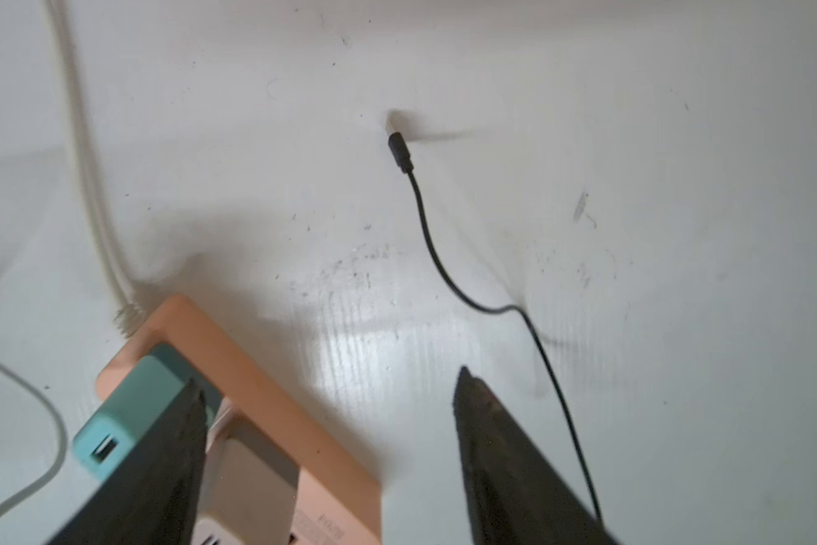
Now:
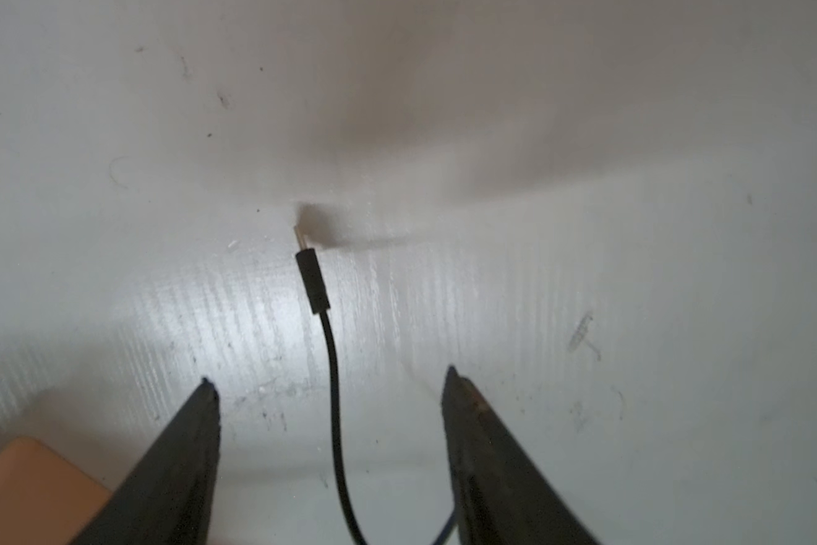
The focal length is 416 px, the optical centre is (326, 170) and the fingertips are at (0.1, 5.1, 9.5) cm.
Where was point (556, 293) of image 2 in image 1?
[564, 178]
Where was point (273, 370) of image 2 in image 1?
[363, 237]
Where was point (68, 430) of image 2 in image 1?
[211, 287]
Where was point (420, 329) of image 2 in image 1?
[470, 203]
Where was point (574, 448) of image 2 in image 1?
[580, 302]
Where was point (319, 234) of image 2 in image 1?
[403, 129]
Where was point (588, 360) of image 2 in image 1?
[588, 229]
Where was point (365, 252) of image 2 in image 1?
[434, 143]
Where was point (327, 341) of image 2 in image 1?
[415, 188]
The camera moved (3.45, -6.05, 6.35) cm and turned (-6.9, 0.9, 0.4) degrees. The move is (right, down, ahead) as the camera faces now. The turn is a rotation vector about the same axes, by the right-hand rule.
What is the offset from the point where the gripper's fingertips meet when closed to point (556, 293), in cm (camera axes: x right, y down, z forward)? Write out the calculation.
Match in image 1: (564, 178)
Lens distortion: small
Without the rotation = (564, 178) rotated by (6.9, -0.9, -0.4) degrees = (556, 126)
Shift in y = 126 − 293 = -167 px
Pixels from centre = 126 − 170 = -44 px
Depth = (focal length × move down − pixels from centre × move ahead) / shift = (416 × (-6.05) − (-44) × 6.35) / (-167) = (-2516.8 − (-279.4)) / (-167) = -2237.4 / (-167) = 13.4 cm
Right of the camera ≈ 7.4 cm
Down from the camera ≈ 3.7 cm
Offset = (right, down, depth) − fingertips = (7.4, 3.7, 13.4) − (0.1, 5.1, 9.5) = (7.3, -1.4, 3.9) cm
Is that point where the fingertips would close? no
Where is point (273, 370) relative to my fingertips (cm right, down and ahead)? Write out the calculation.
Match in image 1: (363, 237)
Lens distortion: small
Without the rotation = (363, 237) rotated by (6.9, -0.9, -0.4) degrees = (356, 186)
Shift in y = 186 − 370 = -184 px
Pixels from centre = 186 − 170 = 16 px
Depth = (focal length × move down − pixels from centre × move ahead) / shift = (416 × (-6.05) − 16 × 6.35) / (-184) = (-2516.8 − 101.6) / (-184) = -2618.4 / (-184) = 14.2 cm
Right of the camera ≈ -1.8 cm
Down from the camera ≈ 6.4 cm
Offset = (right, down, depth) − fingertips = (-1.8, 6.4, 14.2) − (0.1, 5.1, 9.5) = (-1.9, 1.3, 4.7) cm
Is that point where the fingertips would close? no
